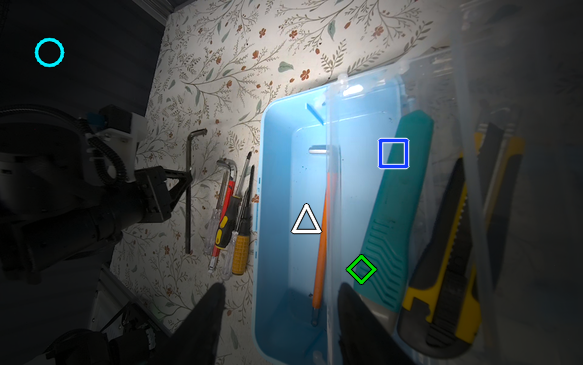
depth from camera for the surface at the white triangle 0.282 m.
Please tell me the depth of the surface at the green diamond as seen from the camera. 0.159 m.
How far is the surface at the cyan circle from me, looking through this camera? 0.460 m.
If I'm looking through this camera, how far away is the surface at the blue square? 0.163 m.
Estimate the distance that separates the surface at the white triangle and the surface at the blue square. 0.149 m.
